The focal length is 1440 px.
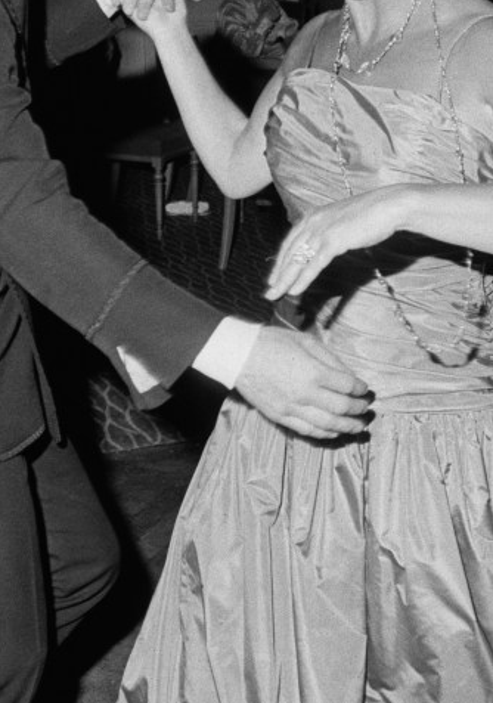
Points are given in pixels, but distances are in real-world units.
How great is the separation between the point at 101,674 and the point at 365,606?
3.85 ft

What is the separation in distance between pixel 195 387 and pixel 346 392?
3.14 meters

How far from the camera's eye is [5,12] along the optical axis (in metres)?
1.61

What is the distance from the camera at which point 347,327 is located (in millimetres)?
1822

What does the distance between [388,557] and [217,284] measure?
3867 mm

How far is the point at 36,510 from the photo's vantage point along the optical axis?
1945 mm

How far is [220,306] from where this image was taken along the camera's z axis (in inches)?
205

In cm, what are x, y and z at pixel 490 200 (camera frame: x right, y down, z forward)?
(25, -16, 149)

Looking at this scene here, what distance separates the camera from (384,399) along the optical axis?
1.79 m

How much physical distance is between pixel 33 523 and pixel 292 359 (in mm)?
489

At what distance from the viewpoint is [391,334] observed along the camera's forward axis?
5.88 ft

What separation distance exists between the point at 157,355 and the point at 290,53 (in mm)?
703

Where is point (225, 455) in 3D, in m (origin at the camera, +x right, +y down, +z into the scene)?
(-0.03, 0.13, 1.86)

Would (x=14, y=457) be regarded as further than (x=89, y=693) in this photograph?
No

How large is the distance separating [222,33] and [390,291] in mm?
5103

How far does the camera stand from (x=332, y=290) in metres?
1.84

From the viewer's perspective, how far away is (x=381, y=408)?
1784 millimetres

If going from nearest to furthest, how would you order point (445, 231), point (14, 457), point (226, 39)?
point (445, 231) → point (14, 457) → point (226, 39)

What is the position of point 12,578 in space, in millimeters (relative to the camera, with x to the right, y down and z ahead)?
(-289, 280, 1772)

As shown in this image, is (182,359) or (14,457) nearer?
(182,359)

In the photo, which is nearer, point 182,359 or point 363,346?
point 182,359

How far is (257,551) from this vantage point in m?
1.77

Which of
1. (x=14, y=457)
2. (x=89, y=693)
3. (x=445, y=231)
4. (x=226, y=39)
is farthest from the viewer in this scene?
(x=226, y=39)
